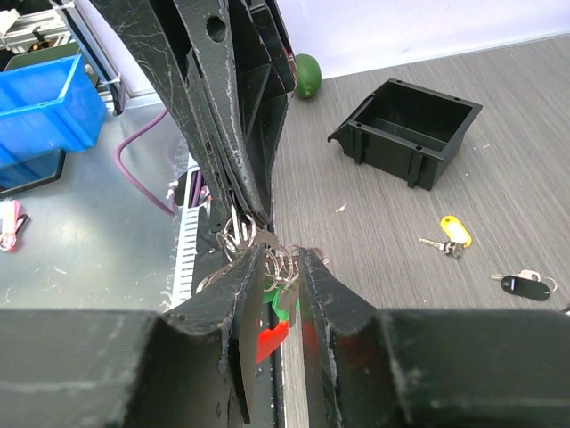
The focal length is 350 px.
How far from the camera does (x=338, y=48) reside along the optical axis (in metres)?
0.700

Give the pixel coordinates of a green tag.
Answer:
(280, 312)

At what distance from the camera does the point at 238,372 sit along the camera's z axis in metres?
0.079

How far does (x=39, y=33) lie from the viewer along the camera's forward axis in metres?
1.001

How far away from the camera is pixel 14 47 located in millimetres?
1024

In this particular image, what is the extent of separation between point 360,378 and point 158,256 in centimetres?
49.2

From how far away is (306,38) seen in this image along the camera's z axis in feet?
2.226

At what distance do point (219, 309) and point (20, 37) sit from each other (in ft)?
4.290

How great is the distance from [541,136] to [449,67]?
0.217 meters

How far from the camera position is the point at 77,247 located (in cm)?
53.1

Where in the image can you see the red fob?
(272, 339)

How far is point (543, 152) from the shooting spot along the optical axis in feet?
1.646

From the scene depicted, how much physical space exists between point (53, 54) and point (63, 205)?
1.353 feet

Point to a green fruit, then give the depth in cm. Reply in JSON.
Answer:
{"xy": [305, 73], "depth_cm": 61.8}

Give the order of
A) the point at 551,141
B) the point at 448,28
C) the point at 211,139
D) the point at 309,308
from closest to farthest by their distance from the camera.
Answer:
the point at 309,308 < the point at 211,139 < the point at 551,141 < the point at 448,28

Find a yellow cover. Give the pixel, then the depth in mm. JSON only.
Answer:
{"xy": [454, 234], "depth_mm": 445}

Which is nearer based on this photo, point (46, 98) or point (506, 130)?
point (506, 130)

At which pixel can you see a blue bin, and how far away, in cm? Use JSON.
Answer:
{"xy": [44, 107], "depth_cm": 57.6}

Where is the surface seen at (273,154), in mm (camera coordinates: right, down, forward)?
(-6, -30, 178)

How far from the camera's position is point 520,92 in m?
0.579

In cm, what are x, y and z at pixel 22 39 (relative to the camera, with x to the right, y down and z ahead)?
(-77.0, -50.8, 101.1)

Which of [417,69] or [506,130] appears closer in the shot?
[506,130]

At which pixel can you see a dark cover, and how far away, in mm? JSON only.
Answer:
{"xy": [523, 285], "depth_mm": 394}
